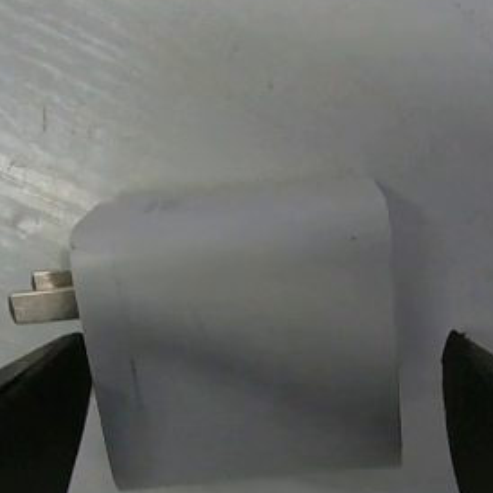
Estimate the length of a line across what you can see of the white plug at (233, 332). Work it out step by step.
Physical size ≈ 5.4 cm
Edge pixels: (86, 345), (393, 318)
Apparent size = √((393 - 86)² + (345 - 318)²) = 308 px
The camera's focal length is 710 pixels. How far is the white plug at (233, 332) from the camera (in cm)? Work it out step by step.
Depth = focal length × physical size / apparent size = 710 × 5.4 / 308 = 12.4 cm
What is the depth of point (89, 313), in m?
0.123
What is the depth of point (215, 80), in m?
0.141
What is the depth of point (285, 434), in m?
0.131
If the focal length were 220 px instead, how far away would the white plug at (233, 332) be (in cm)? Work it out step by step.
Depth = focal length × physical size / apparent size = 220 × 5.4 / 308 = 3.9 cm
